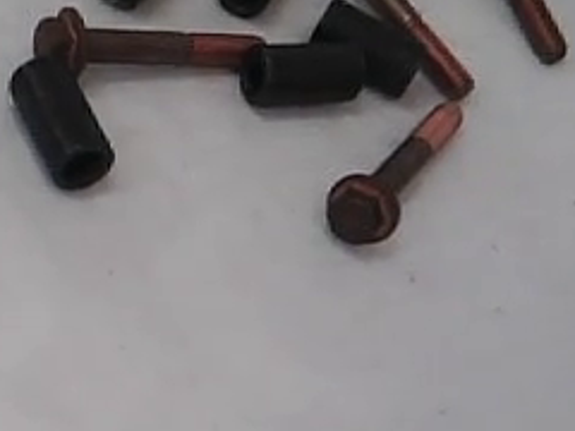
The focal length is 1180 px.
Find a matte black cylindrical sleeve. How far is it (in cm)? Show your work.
Pixel: (51, 104)
Endpoints: (29, 63), (91, 182)
Size in the image = √((91 - 29)² + (182 - 63)²) = 134 px
Actual size ≈ 3.6 cm
Distance = focal length × actual size / size in the image = 1180 × 3.6 / 134 = 31.7 cm
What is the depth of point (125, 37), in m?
0.347
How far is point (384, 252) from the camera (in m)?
0.344
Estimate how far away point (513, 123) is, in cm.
39.7
